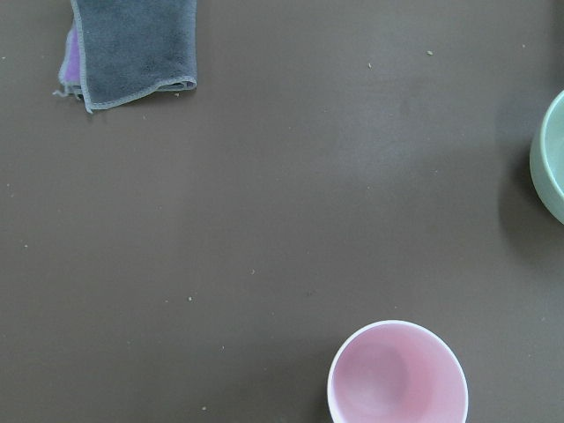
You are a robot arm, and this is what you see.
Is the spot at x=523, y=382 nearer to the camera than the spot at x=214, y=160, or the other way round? the spot at x=523, y=382
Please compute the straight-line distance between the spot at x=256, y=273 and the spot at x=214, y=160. about 0.106m
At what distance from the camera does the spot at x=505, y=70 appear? about 0.364m
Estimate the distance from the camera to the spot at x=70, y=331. about 0.323m
